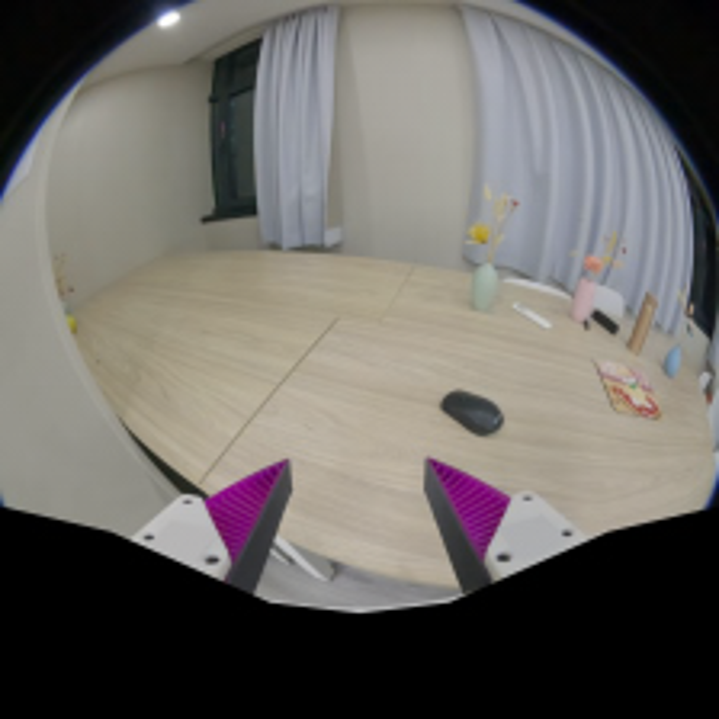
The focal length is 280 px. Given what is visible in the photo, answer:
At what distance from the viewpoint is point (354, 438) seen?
0.40 m

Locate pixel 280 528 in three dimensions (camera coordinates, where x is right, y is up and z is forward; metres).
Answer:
(-0.097, -0.207, 0.288)

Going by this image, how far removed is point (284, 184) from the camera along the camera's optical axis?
1161 mm

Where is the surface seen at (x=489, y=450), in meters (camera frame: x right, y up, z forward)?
(0.195, -0.139, 0.375)

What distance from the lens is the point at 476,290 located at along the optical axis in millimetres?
693

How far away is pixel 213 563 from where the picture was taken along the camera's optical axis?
0.06 m

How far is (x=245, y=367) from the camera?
53.6 cm

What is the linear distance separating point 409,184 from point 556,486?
137.4 cm

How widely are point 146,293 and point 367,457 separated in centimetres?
116.7

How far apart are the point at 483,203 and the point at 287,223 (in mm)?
966

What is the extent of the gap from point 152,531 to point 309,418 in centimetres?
37.2

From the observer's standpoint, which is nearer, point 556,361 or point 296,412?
point 296,412

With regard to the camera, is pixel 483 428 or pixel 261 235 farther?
pixel 261 235

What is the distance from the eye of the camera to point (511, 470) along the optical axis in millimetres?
344

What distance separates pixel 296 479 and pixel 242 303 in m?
0.60

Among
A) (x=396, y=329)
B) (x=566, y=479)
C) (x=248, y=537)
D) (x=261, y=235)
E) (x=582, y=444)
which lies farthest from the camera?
(x=261, y=235)

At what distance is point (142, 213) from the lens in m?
1.13

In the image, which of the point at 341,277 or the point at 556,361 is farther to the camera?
the point at 341,277

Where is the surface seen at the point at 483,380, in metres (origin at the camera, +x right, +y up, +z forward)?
(0.236, -0.042, 0.504)

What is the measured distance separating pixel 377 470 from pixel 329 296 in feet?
1.81

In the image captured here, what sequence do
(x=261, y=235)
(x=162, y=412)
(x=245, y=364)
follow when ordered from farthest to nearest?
(x=261, y=235) > (x=245, y=364) > (x=162, y=412)

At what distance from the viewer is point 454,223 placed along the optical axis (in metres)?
1.24

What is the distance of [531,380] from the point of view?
498 mm
